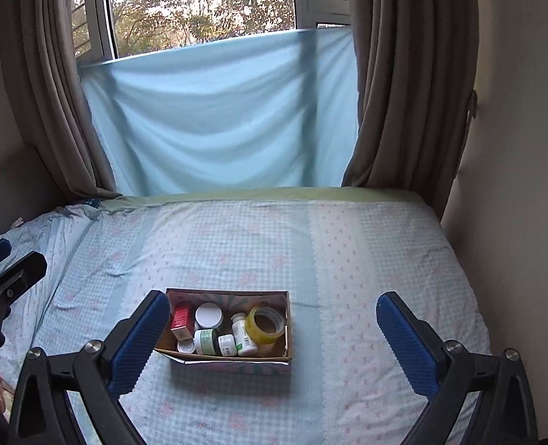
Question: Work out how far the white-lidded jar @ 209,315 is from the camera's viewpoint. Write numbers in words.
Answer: Fifty-five centimetres.

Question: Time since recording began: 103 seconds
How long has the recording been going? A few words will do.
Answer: 103 seconds

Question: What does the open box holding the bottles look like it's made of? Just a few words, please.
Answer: Probably cardboard

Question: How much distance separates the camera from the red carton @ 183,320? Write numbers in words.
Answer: Fifty-three centimetres.

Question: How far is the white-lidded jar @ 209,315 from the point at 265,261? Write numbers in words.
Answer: Twenty-four centimetres.

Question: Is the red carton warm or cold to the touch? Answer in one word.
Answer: Unknown

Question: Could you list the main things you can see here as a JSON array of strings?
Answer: ["open box", "red carton", "white bottles and jars", "roll of yellow tape", "patterned cloth", "light blue cloth", "dark curtains", "window", "gripper fingers with blue pads"]

